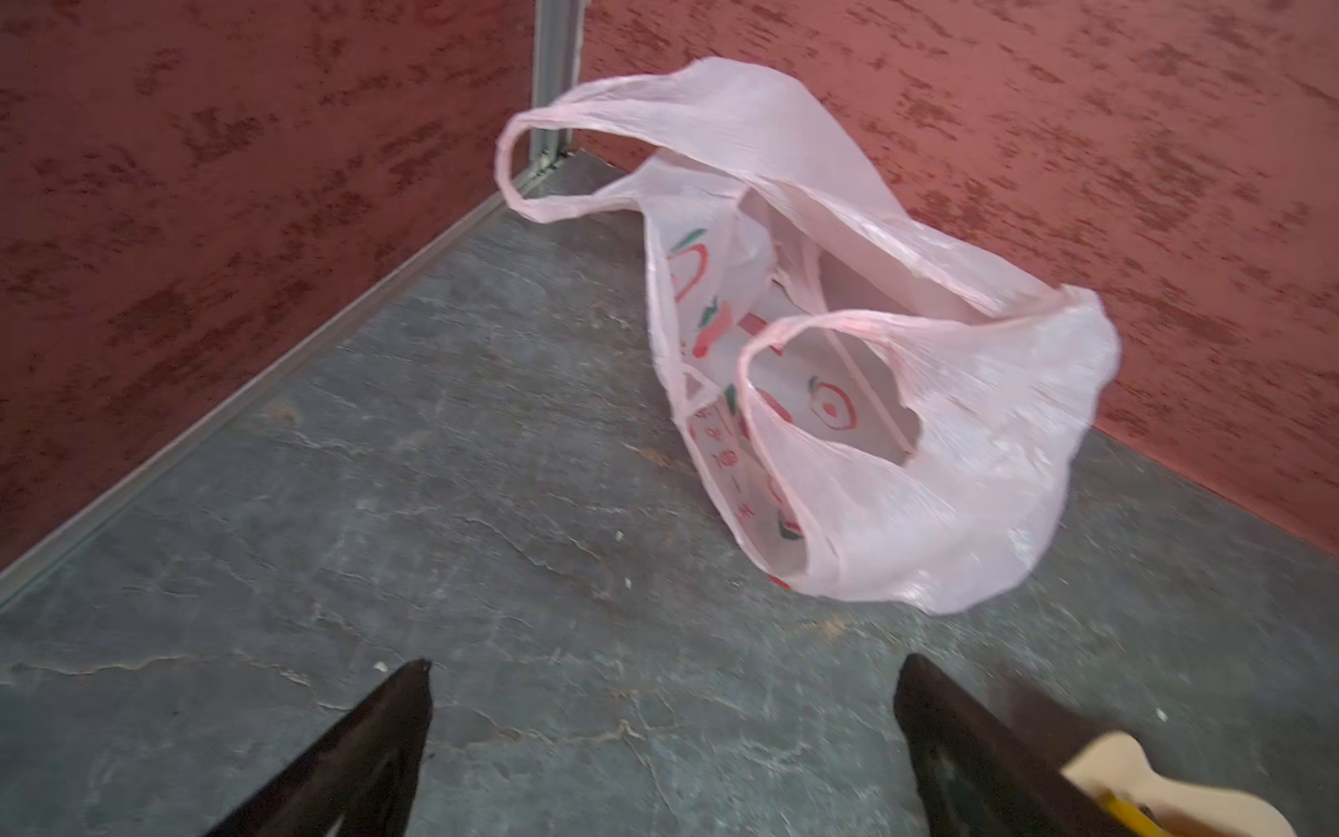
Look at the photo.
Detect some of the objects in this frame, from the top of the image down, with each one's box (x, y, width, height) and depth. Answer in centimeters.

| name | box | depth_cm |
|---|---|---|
| white plastic bag | [496, 59, 623, 553] | 27.9 |
| beige and yellow object | [1061, 732, 235, 105] | 26.0 |

